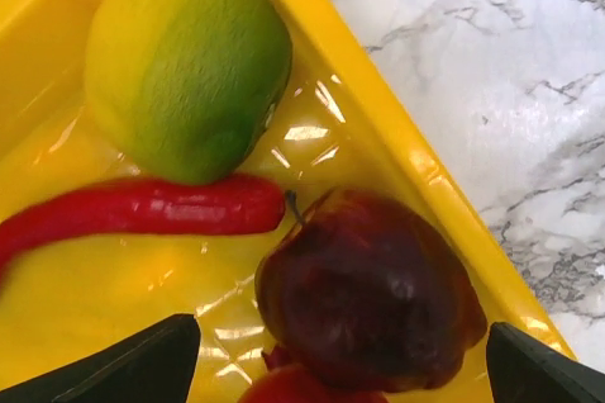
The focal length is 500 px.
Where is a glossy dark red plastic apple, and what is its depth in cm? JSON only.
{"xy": [368, 297], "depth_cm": 16.4}
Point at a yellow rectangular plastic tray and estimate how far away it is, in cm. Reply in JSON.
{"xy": [17, 47], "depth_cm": 15.8}
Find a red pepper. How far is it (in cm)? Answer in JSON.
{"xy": [244, 203], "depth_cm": 19.7}
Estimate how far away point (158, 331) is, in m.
0.128
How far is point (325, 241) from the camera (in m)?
0.165
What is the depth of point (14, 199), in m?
0.220
